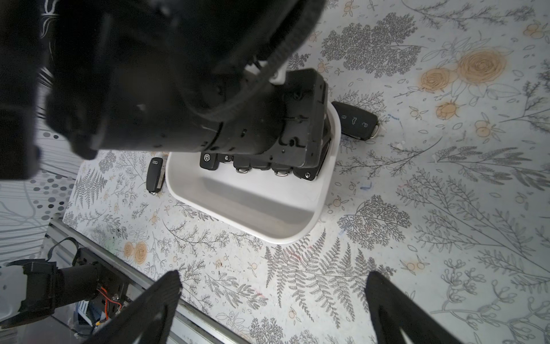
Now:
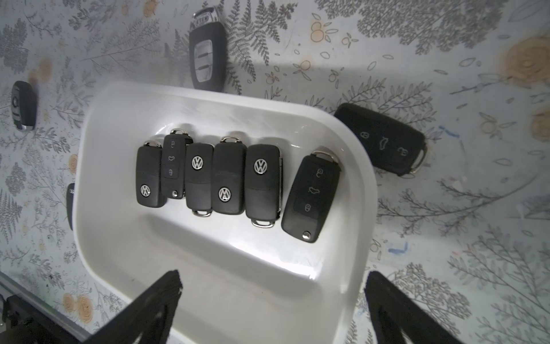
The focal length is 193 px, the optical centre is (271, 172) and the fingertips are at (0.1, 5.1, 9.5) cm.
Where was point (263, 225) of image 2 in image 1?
[282, 174]
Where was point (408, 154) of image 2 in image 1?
[368, 126]
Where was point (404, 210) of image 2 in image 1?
[369, 163]
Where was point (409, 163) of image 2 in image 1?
[369, 132]
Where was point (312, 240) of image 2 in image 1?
[311, 179]
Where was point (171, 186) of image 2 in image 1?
[224, 152]
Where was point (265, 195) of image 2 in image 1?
[285, 150]
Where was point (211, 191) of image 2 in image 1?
[251, 153]
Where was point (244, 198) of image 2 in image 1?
[272, 155]
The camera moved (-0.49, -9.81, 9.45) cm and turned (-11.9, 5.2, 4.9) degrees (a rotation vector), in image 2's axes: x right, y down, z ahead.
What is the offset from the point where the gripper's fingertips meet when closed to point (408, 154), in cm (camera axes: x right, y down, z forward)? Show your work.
Same point in image 1: (368, 126)
Lens distortion: small
With the camera's turn undone = (368, 126) rotated by (11.9, -5.2, -4.9) degrees = (347, 76)
Parallax in y = 76 − 154 = -78 px
Pixels from centre = 76 − 172 = -96 px
Depth = (focal length × move down − pixels from centre × move ahead) ÷ parallax = (193 × (-9.81) − (-96) × 9.45) ÷ (-78) = (-1893.33 − (-907.2)) ÷ (-78) = -986.13 ÷ (-78) = 12.6 cm
Right of the camera = (x − centre x) × depth ÷ focal length = (408 − 271) × 12.6 ÷ 193 = 8.9 cm
Down from the camera = (y − centre y) × depth ÷ focal length = (154 − 172) × 12.6 ÷ 193 = -1.2 cm
Offset = (right, down, depth) − fingertips = (8.9, -1.2, 12.6) − (0.1, 5.1, 9.5) = (8.8, -6.3, 3.1) cm
Between the fingers? no
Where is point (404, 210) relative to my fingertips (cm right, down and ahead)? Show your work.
Same point in image 1: (369, 163)
Lens distortion: small
With the camera's turn undone = (369, 163) rotated by (11.9, -5.2, -4.9) degrees = (348, 115)
Parallax in y = 115 − 210 = -95 px
Pixels from centre = 115 − 172 = -57 px
Depth = (focal length × move down − pixels from centre × move ahead) ÷ parallax = (193 × (-9.81) − (-57) × 9.45) ÷ (-95) = (-1893.33 − (-538.65)) ÷ (-95) = -1354.68 ÷ (-95) = 14.3 cm
Right of the camera = (x − centre x) × depth ÷ focal length = (404 − 271) × 14.3 ÷ 193 = 9.9 cm
Down from the camera = (y − centre y) × depth ÷ focal length = (210 − 172) × 14.3 ÷ 193 = 2.8 cm
Offset = (right, down, depth) − fingertips = (9.9, 2.8, 14.3) − (0.1, 5.1, 9.5) = (9.8, -2.3, 4.8) cm
Between the fingers? no
